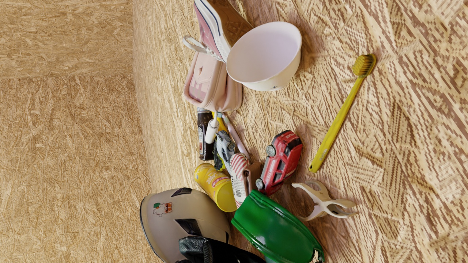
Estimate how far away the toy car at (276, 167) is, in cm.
53.8
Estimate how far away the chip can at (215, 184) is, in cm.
84.6
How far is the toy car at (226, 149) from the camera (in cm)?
77.3
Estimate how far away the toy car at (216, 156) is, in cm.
85.6
